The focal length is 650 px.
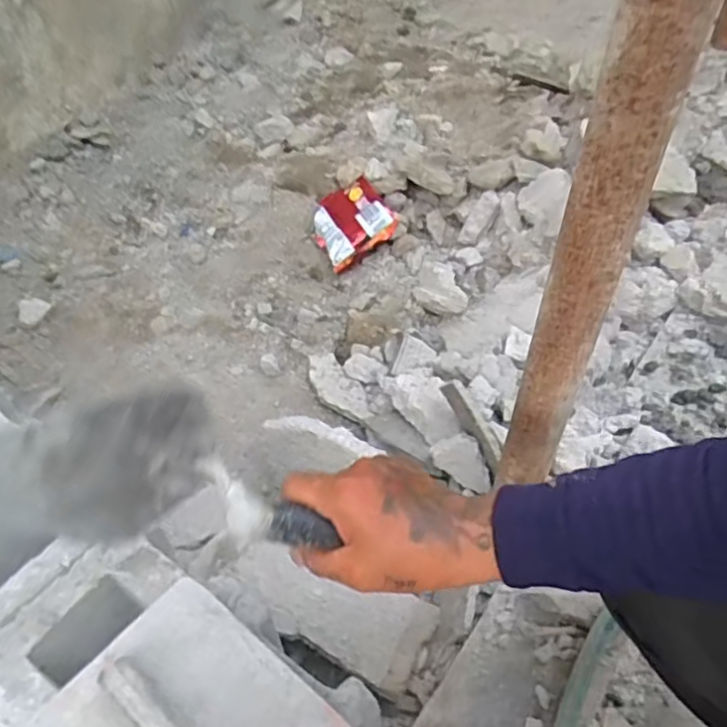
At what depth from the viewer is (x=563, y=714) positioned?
1.646 feet

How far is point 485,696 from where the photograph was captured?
53.0cm

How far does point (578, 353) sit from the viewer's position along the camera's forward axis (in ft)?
1.615

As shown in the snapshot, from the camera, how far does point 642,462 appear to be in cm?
35.6

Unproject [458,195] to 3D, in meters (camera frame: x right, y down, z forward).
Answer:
(0.149, -0.264, 1.022)

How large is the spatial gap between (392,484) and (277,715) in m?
0.163

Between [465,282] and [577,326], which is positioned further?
[465,282]

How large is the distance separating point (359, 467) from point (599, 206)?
21.7 centimetres

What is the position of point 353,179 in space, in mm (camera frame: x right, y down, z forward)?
(-17, -297, 1052)

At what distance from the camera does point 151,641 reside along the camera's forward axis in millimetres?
430

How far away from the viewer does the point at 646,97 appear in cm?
34.8

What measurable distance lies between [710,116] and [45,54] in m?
1.107

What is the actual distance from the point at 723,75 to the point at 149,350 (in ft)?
3.484

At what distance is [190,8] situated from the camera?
126.4 centimetres

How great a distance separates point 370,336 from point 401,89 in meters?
0.638

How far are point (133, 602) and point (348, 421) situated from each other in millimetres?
365

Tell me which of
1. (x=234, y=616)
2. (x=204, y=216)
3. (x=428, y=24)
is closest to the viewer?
(x=234, y=616)

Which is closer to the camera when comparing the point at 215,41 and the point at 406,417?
the point at 406,417

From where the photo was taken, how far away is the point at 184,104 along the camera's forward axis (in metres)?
1.257

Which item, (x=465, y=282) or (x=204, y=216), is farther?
(x=204, y=216)

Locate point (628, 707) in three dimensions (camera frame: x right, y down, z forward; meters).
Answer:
(0.256, 0.333, 0.617)

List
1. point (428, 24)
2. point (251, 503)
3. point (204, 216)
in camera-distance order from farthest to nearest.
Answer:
1. point (428, 24)
2. point (204, 216)
3. point (251, 503)

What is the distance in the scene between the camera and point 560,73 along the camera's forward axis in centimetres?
143.0
